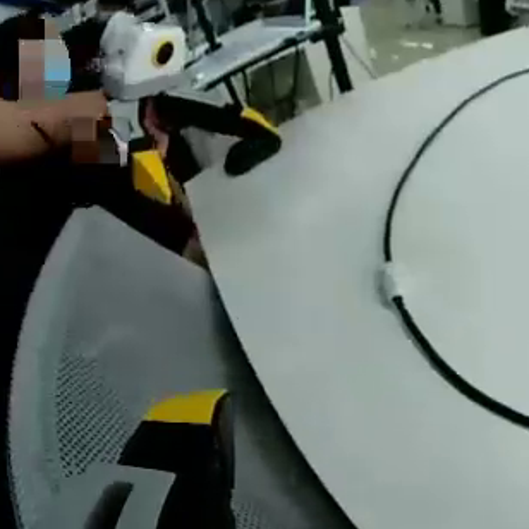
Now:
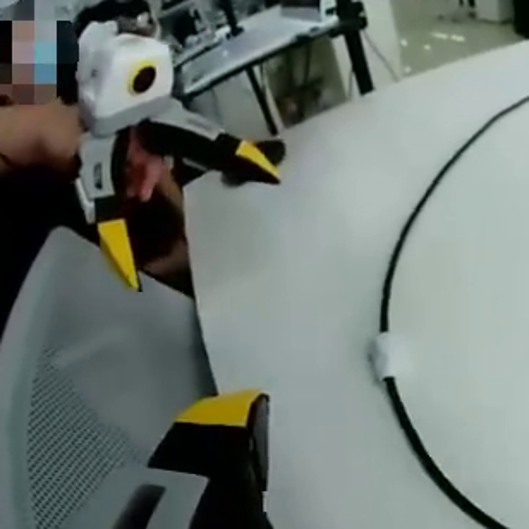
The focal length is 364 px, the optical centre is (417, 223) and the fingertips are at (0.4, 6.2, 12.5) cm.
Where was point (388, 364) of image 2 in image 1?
[396, 286]
